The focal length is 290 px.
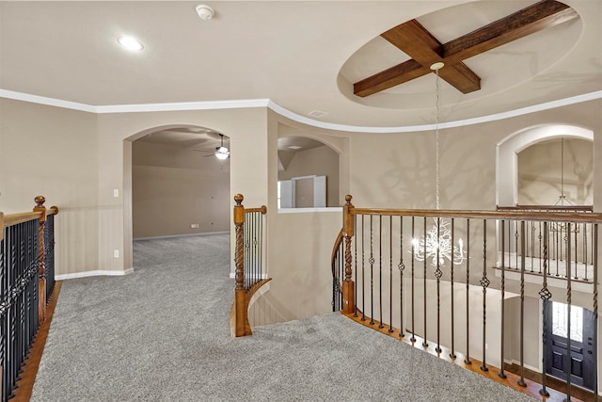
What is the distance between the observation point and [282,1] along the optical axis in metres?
2.16

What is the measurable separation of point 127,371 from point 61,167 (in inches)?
141

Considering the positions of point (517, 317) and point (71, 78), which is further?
point (517, 317)

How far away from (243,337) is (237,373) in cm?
49

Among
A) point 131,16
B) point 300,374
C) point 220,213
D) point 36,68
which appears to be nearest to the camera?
point 300,374

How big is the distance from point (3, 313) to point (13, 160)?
356 cm

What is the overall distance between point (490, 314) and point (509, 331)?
106 cm

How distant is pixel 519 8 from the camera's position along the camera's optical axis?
261cm

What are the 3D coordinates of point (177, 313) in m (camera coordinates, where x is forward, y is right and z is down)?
(2.92, -1.27, 1.15)

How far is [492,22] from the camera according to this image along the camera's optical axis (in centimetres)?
280

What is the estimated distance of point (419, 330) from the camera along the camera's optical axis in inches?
261

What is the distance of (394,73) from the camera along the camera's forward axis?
3744 mm

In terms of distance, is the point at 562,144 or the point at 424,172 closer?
the point at 424,172

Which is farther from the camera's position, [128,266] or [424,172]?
[424,172]

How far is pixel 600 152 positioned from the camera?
4.08 m

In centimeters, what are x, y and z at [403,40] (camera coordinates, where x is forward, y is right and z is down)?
(291, 105, -163)

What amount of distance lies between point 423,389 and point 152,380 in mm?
1734

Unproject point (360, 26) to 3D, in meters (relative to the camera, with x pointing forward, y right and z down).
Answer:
(2.46, 0.52, -1.50)

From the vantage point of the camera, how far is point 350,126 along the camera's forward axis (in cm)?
596

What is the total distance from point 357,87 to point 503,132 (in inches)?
114

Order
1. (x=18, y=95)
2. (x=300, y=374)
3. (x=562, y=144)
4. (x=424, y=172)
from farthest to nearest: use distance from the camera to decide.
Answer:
(x=562, y=144)
(x=424, y=172)
(x=18, y=95)
(x=300, y=374)

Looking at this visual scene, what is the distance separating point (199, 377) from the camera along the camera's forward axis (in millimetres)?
1907

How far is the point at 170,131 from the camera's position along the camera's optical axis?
23.2ft
